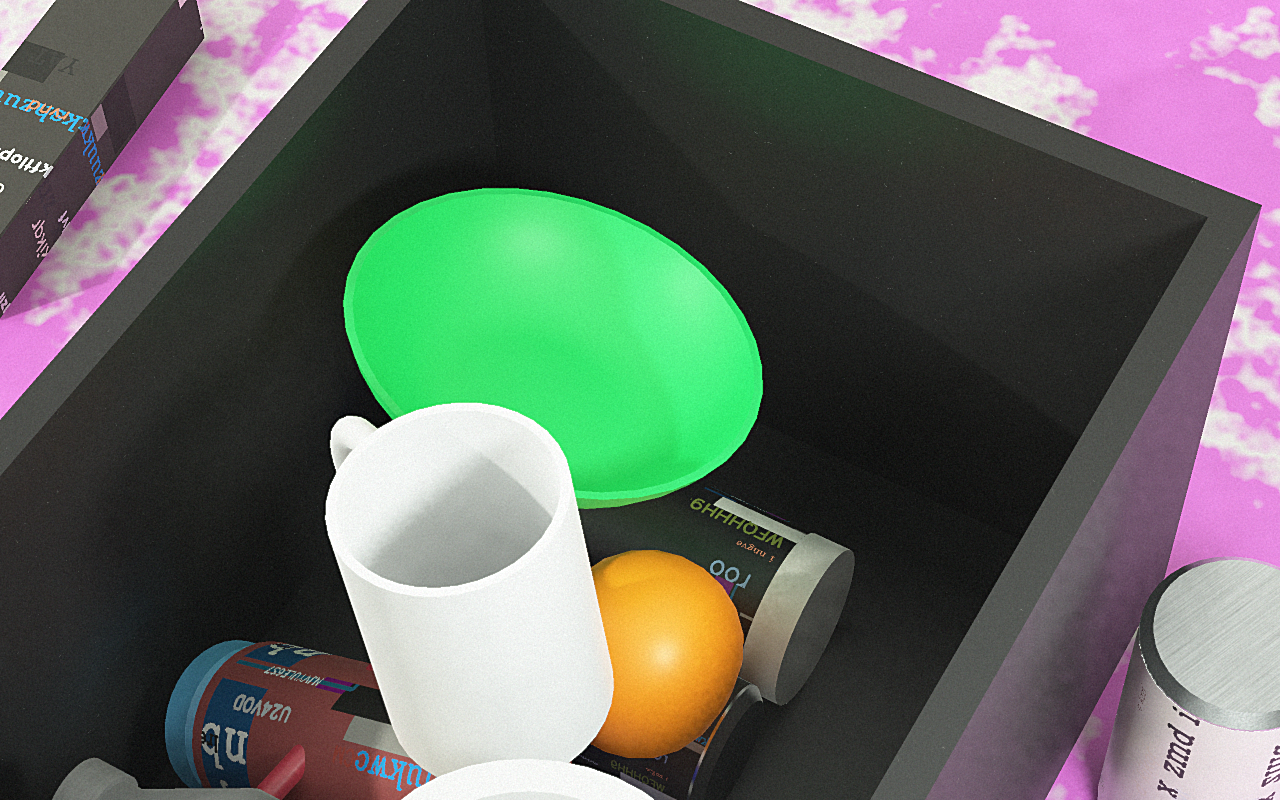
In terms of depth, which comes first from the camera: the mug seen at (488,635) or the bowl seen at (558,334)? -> the mug
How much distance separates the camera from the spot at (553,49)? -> 94.4cm
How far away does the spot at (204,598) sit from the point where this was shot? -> 94.0cm
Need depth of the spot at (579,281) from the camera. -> 92.6cm
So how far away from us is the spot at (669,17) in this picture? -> 89.7cm
